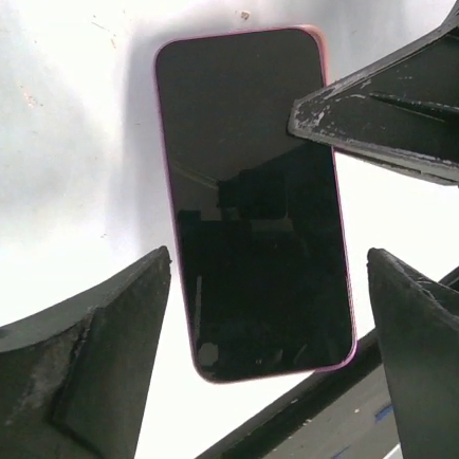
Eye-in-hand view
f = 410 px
**Question:** From the tips of the fingers, how far forward along the approach axis is the phone at pixel (255, 197)? Tell me briefly.
**Answer:** About 3.3 centimetres, forward only.

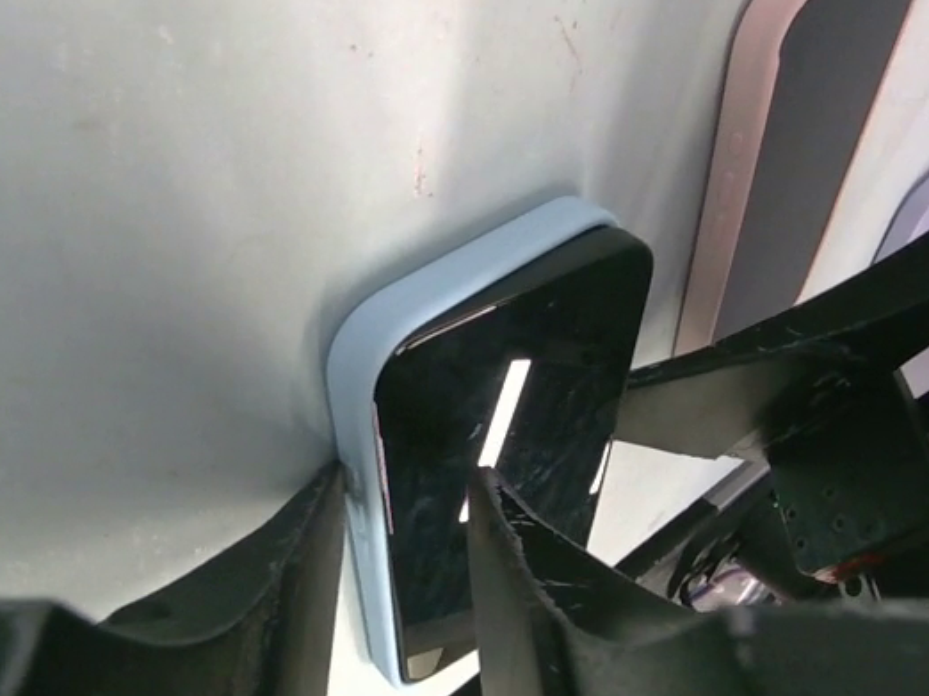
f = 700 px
**Question:** From the tips of the fingers, how far forward along the approach axis is the phone at pixel (488, 360)? Tell me briefly.
**Answer:** About 1.2 centimetres, forward only.

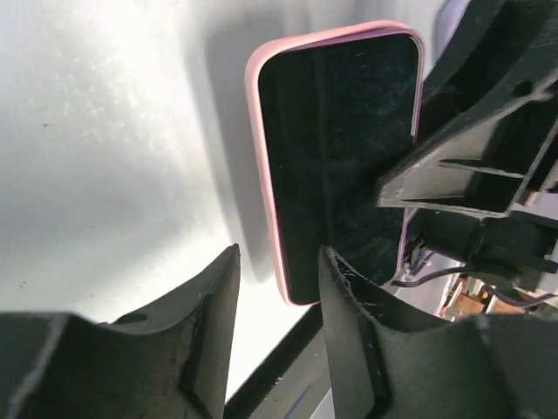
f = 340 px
**Question:** From the tips of the fingers, how far forward along the approach axis is the phone at pixel (334, 95)? Tell me briefly.
**Answer:** About 4.4 centimetres, forward only.

